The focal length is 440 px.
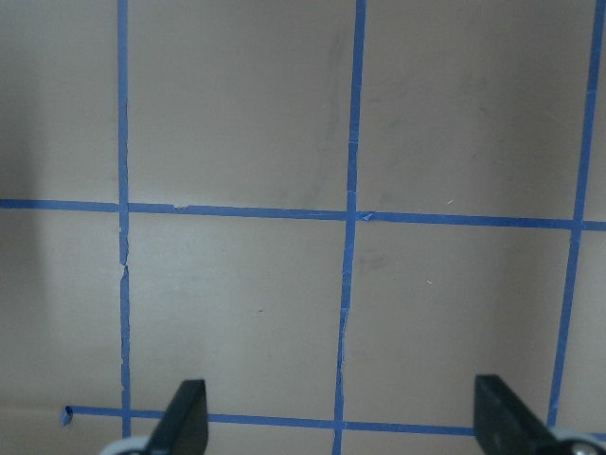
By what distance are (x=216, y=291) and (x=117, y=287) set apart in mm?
108

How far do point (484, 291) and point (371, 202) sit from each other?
15.4cm

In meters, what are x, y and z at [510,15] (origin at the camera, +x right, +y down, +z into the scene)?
(0.206, -0.213, 0.437)

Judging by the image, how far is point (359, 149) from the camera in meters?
0.457

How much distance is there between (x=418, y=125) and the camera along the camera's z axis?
452mm

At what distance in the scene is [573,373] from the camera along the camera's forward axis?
477mm

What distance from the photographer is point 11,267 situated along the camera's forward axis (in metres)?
0.481

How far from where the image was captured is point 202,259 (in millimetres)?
475

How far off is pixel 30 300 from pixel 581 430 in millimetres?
626

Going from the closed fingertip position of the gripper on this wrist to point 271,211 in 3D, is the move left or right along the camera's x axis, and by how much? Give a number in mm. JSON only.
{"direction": "left", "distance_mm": 47}

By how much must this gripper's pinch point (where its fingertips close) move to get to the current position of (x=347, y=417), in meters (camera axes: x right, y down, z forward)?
(0.035, 0.152, 0.330)

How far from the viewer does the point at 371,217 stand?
46.5 cm

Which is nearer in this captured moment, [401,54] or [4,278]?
[401,54]

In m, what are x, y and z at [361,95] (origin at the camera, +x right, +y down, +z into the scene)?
(0.058, -0.137, 0.450)

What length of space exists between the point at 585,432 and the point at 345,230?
1.148 feet

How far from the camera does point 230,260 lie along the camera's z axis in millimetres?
474

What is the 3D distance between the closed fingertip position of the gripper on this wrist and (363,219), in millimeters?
316

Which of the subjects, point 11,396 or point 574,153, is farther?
point 11,396

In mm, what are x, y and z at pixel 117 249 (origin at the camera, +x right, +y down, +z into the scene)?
(-202, 22, 476)

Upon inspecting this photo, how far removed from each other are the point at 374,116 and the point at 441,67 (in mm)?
82

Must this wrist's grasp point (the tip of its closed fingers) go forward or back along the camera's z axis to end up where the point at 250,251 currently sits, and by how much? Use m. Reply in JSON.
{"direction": "forward", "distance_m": 0.312}

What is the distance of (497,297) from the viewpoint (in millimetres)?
470

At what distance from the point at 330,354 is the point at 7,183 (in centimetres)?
39.6

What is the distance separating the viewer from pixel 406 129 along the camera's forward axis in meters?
0.453

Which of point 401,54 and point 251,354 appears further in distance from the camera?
point 251,354
